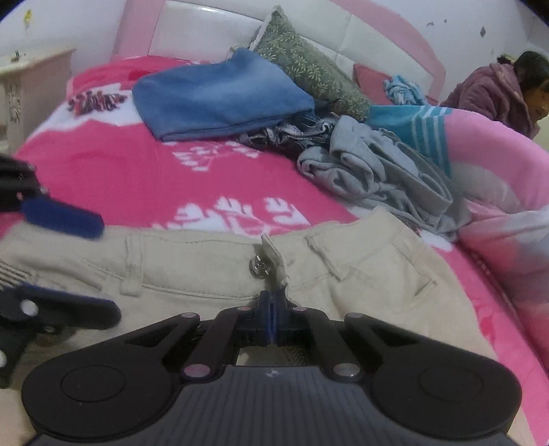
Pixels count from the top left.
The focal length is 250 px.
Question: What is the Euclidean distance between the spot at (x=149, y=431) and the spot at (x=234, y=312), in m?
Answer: approximately 0.064 meters

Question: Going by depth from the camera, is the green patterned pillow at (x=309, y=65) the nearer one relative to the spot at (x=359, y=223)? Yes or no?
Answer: no

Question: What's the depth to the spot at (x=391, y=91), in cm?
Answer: approximately 79.0 centimeters

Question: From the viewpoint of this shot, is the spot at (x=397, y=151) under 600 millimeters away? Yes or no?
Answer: yes

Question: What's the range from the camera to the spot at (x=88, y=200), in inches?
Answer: approximately 6.3 inches

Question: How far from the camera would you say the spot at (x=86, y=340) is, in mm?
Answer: approximately 90 millimeters

